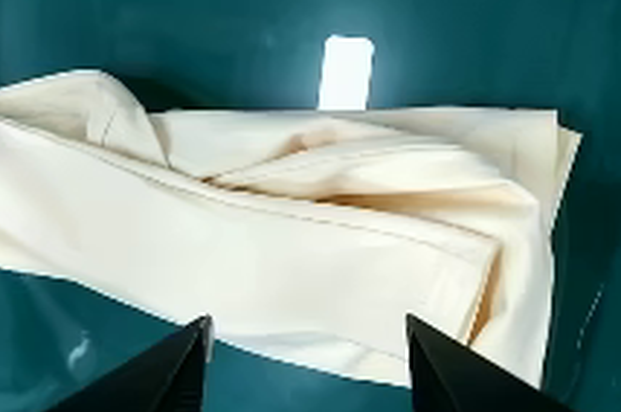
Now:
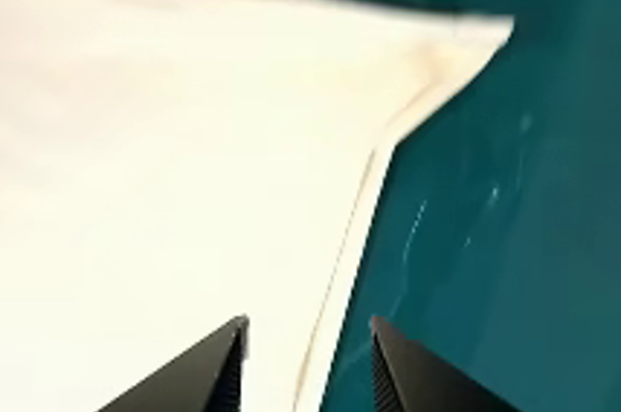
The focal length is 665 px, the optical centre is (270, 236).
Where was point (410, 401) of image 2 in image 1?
on the gripper
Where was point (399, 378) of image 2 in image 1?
on the gripper
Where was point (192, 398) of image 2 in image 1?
on the gripper
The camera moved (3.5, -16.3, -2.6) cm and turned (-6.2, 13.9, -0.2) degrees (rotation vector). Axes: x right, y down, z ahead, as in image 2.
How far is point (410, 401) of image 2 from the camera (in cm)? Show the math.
Same point in image 1: it moves with the camera, so can't triangulate
Estimated depth ≈ 13.4 cm
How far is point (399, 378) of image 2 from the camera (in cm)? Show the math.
Same point in image 1: it moves with the camera, so can't triangulate
Estimated depth ≈ 14.2 cm
